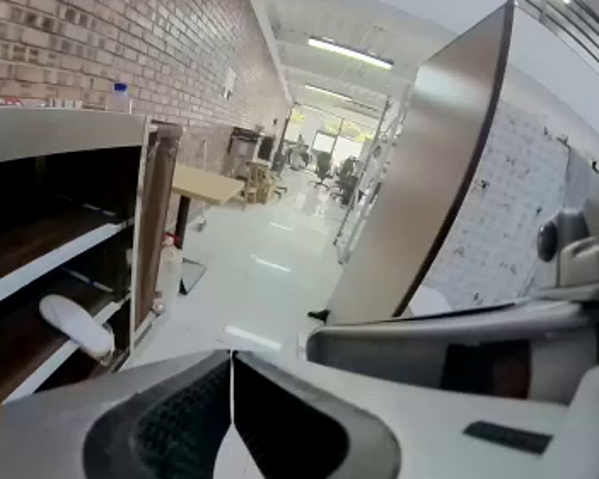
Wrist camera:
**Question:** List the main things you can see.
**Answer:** Shelf unit, white slipper, wooden table, tall panel, chairs, ceiling lights, windows, gripper

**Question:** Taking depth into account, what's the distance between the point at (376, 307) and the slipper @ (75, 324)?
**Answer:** approx. 1.18 m

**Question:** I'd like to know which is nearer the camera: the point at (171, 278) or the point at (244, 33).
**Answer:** the point at (171, 278)

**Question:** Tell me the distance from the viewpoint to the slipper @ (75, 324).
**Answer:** approx. 0.54 m

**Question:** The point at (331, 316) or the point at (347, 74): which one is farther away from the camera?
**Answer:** the point at (347, 74)

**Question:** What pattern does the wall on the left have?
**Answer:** A brick pattern

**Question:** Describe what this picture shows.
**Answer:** A tilted wrist or gripper camera view looks down a bright office space with a shiny white floor, a shelf unit on the left, a tall panel on the right, and desks and chairs near windows at the far end.

